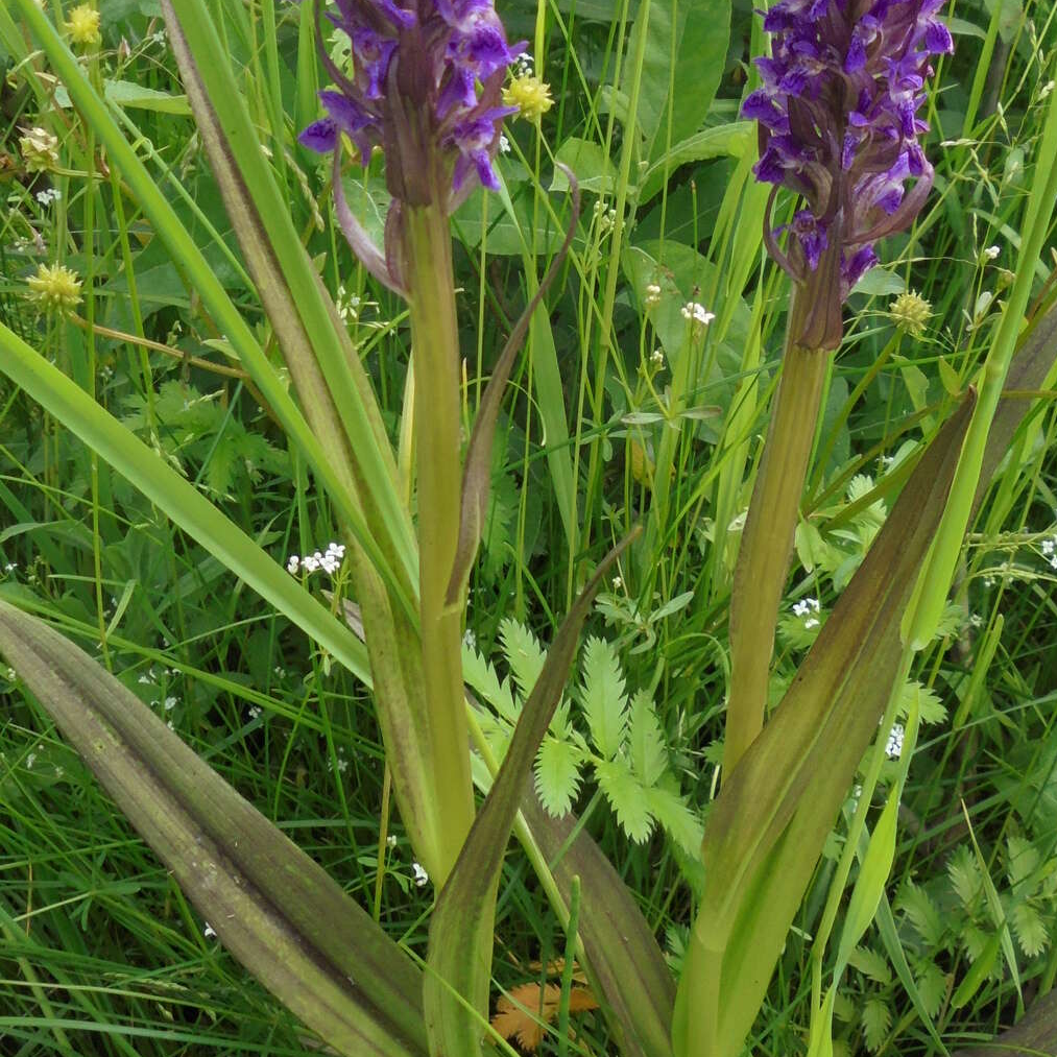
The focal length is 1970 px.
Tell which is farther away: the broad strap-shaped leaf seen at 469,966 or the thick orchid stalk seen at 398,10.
The broad strap-shaped leaf is deeper.

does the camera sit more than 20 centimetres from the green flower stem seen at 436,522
Yes.

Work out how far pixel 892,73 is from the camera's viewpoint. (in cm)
About 33.2 centimetres.

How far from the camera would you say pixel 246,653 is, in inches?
Around 18.2 inches.

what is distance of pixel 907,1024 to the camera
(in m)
Roughly 0.422 metres.

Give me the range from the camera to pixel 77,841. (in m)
About 0.444 metres.

